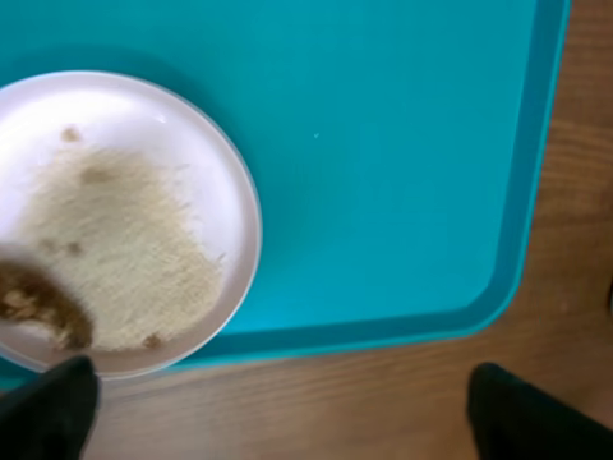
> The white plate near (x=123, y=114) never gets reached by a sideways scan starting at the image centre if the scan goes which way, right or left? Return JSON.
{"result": "right"}
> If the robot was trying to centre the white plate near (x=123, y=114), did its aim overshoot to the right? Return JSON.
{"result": "yes"}
